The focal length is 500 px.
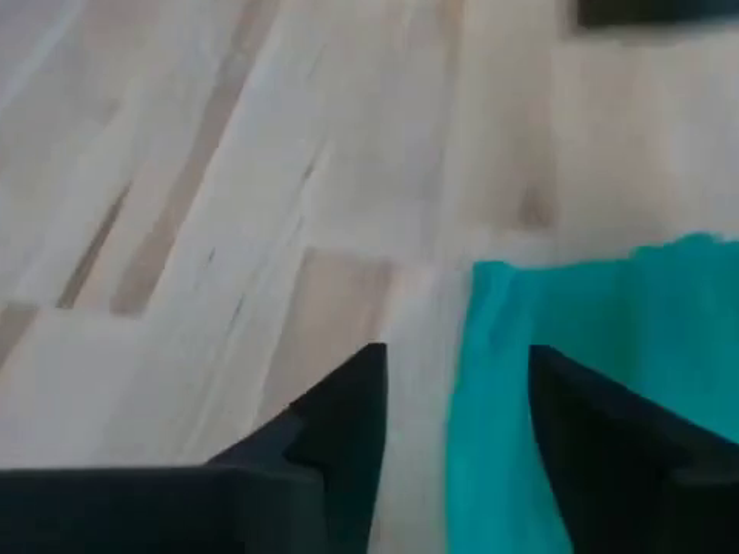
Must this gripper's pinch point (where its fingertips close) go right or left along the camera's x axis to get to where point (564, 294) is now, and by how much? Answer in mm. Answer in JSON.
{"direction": "right", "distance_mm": 43}

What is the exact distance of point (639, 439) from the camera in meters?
0.06

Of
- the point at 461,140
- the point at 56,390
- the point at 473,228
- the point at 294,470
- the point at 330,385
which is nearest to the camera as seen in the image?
the point at 294,470

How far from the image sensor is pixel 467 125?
197mm

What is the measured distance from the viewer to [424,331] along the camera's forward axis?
0.15 meters

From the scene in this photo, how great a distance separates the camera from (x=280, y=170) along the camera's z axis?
18.8cm

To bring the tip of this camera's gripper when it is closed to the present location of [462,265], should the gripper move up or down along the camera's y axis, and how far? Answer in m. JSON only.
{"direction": "up", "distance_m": 0.023}

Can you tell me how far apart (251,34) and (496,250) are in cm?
15.1

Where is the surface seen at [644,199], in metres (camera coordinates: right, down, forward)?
(0.102, -0.029, 0.177)

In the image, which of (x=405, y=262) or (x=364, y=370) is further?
(x=405, y=262)

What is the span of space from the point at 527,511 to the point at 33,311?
0.515 feet

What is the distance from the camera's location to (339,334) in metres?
0.15

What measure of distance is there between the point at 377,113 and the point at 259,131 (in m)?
0.05

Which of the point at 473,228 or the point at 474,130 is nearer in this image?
the point at 473,228

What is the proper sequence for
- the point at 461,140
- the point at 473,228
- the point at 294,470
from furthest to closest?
the point at 461,140 > the point at 473,228 > the point at 294,470

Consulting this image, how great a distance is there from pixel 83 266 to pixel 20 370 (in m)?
0.04

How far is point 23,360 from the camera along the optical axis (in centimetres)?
15.4

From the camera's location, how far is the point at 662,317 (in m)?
0.15

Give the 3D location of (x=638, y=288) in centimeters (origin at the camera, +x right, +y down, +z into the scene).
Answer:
(8.7, 0.4, 15.4)

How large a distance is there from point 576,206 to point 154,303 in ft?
0.48

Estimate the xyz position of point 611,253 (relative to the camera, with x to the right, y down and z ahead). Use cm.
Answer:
(8.4, -0.8, 16.6)

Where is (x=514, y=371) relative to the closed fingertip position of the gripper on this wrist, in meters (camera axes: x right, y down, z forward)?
(0.023, 0.010, 0.038)

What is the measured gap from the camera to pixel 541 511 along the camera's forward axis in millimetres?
127

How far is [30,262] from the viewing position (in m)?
0.17

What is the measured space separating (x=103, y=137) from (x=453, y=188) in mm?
134

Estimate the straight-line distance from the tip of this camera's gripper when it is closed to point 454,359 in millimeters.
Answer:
42

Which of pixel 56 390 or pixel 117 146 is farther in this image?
pixel 117 146
